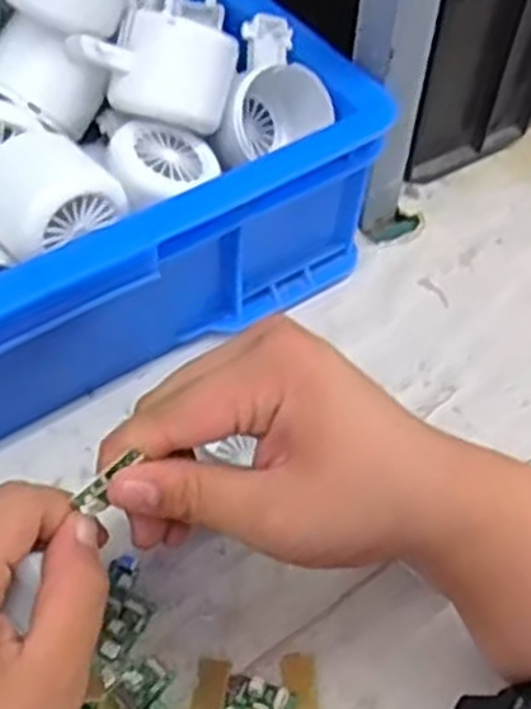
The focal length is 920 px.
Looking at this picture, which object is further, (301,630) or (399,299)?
(399,299)

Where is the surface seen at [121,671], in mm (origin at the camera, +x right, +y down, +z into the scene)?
(-64, 142, 413)

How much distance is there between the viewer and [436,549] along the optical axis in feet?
1.099

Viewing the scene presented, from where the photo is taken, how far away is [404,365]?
1.732 feet

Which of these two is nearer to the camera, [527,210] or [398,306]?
[398,306]

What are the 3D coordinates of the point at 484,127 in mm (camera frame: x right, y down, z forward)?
(149, -154, 627)

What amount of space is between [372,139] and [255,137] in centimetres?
7.5

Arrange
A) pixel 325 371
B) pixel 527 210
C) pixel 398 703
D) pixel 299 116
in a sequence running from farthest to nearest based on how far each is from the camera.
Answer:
pixel 527 210 > pixel 299 116 > pixel 398 703 > pixel 325 371

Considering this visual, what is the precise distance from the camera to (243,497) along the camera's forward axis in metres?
0.321

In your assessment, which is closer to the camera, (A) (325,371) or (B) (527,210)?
(A) (325,371)

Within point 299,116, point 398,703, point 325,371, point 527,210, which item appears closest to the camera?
point 325,371

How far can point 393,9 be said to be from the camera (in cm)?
46.6

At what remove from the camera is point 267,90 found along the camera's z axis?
52.2 cm

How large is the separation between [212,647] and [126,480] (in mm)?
134

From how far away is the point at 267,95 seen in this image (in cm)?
52.3

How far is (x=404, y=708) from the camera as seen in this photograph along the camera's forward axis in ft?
1.346

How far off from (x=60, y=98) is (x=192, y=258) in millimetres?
105

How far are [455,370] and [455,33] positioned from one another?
0.212m

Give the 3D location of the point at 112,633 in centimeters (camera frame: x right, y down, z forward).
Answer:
(-7.0, 12.8, 42.2)

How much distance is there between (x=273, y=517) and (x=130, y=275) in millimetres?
155

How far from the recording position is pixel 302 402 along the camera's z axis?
31.7 centimetres

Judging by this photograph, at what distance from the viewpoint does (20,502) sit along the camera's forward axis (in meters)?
0.318

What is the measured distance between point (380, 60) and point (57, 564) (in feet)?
1.033
